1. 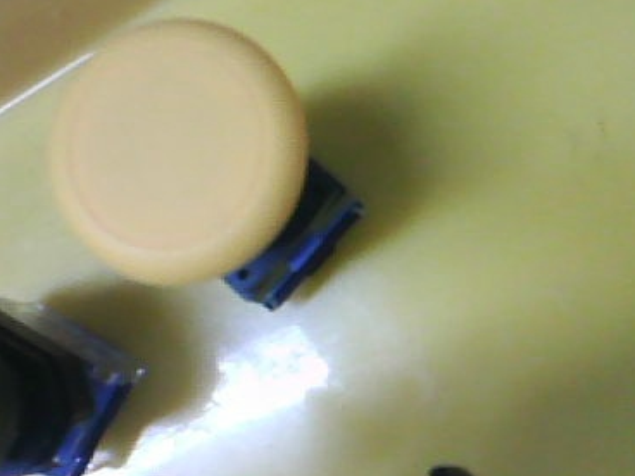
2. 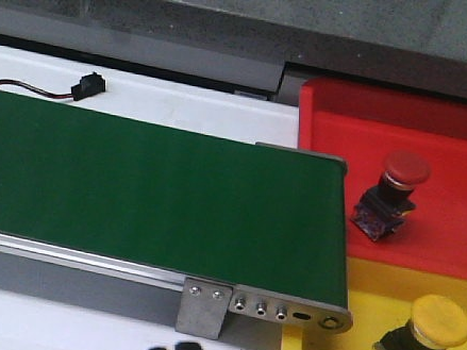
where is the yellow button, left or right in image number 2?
right
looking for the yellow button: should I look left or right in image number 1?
left
